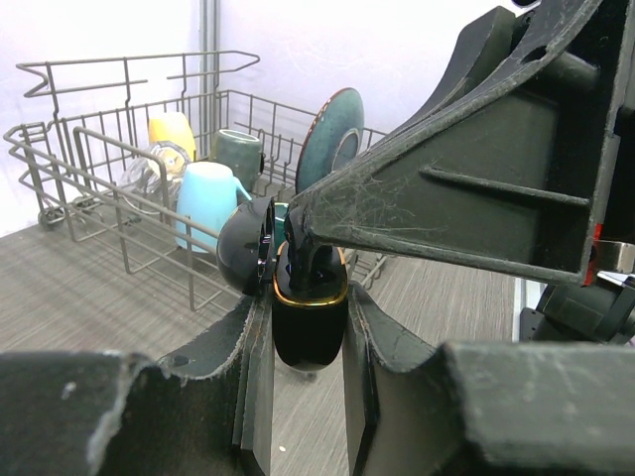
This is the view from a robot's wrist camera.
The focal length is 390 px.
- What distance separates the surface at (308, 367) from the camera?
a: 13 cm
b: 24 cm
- a: 13 cm
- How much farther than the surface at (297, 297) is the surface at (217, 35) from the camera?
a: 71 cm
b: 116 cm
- a: 71 cm
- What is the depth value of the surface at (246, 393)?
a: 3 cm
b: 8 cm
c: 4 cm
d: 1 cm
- b: 8 cm
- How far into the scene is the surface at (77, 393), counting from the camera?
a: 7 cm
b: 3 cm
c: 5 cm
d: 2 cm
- b: 3 cm
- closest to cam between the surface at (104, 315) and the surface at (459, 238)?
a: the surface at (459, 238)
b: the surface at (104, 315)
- a: the surface at (459, 238)
